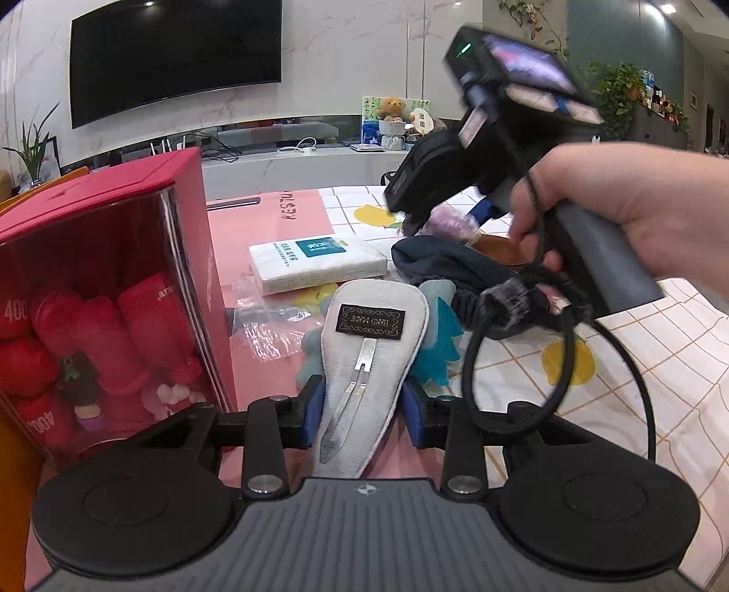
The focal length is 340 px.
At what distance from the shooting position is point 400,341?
0.154 m

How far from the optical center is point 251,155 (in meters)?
1.523

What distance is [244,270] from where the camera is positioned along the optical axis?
0.293 m

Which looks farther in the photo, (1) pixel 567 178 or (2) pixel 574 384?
(2) pixel 574 384

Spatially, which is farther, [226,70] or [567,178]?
[226,70]

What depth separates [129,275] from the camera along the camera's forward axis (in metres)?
0.095

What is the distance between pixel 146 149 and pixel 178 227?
1.883 m

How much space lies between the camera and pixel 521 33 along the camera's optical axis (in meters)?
1.472

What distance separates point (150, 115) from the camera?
4.277 feet

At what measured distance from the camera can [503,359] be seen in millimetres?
202

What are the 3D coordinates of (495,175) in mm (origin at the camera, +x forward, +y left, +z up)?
(188, -80, 81)

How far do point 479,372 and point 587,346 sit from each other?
95 millimetres

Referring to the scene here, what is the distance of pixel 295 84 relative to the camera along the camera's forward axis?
1.443 meters

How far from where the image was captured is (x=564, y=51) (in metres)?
1.531

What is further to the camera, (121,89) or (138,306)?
(121,89)

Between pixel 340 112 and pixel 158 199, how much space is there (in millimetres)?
1806

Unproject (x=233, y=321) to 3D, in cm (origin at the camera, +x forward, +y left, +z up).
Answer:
(23.2, 9.4, -1.1)

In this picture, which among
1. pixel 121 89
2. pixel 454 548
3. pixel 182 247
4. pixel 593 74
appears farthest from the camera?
pixel 593 74

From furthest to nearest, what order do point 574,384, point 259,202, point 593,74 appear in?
point 593,74 > point 259,202 > point 574,384

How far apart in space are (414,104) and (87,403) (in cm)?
194.1

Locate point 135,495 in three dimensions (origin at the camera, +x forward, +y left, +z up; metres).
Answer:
(0.050, 0.047, -0.038)

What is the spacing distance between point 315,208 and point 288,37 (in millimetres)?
1525

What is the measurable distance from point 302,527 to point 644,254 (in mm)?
159
